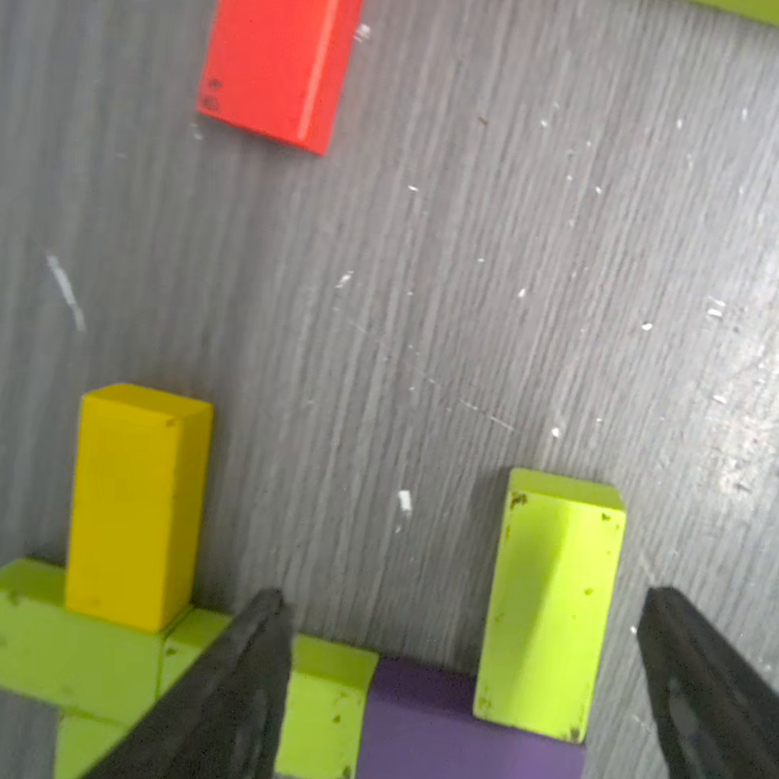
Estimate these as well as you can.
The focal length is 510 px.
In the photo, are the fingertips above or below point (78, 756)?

above

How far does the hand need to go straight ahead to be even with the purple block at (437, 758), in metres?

0.014

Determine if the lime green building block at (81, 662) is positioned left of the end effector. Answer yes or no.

yes

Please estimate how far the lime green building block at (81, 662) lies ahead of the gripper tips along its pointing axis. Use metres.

0.030

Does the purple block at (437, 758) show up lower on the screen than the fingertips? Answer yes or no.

yes

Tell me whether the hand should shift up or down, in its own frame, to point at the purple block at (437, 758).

down

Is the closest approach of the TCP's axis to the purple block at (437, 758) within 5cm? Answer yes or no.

no

